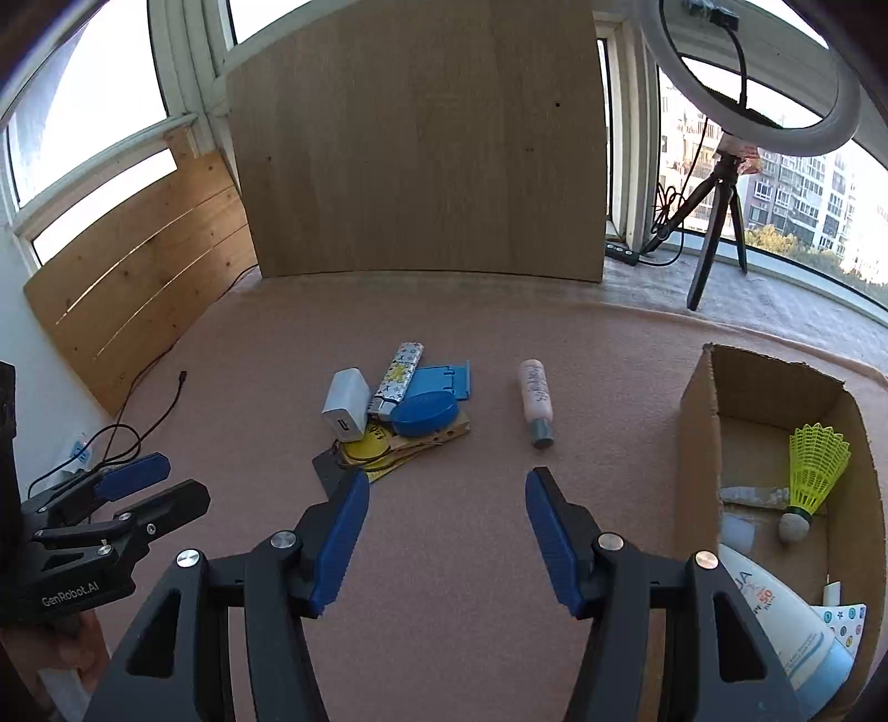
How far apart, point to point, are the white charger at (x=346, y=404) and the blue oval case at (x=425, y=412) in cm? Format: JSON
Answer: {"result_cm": 5.7}
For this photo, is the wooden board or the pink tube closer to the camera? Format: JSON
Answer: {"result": "pink tube"}
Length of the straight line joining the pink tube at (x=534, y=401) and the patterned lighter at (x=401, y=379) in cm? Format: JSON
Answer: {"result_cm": 10.8}
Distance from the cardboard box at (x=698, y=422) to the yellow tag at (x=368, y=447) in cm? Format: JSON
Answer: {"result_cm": 23.4}
